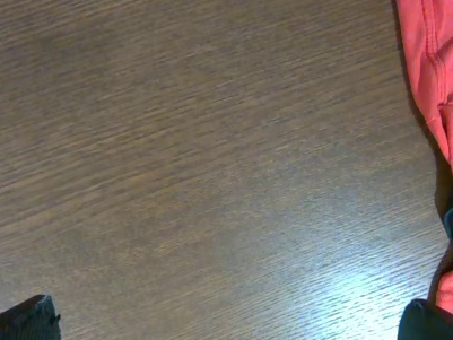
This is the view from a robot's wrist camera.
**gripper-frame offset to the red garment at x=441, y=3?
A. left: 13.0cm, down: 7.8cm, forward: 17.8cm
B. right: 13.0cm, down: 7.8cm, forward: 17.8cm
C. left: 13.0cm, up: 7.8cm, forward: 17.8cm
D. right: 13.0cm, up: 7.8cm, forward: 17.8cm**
D.

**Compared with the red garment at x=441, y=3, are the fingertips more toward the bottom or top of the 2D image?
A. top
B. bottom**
B.

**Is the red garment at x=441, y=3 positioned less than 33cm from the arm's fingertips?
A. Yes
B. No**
A.

